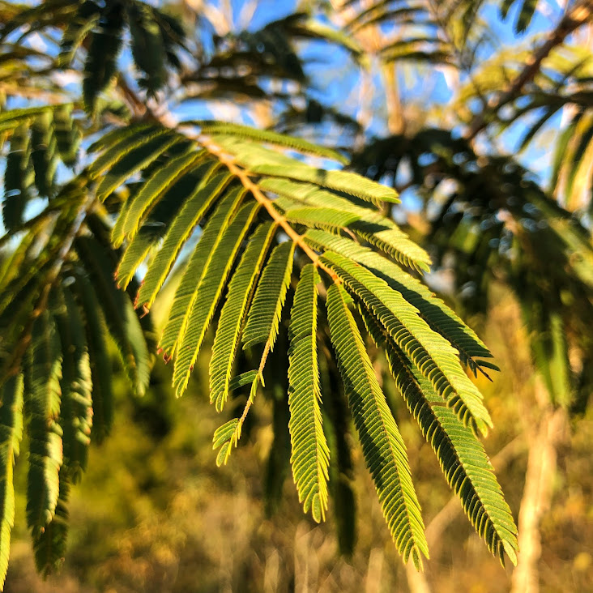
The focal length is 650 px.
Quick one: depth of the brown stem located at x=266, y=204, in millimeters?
164
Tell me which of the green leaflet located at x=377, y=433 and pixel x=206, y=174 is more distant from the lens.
pixel x=206, y=174
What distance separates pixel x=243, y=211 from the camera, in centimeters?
16.3
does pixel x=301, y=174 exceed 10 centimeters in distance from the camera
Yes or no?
yes
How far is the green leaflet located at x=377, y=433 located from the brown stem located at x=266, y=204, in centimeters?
6.7
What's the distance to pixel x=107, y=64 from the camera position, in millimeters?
198
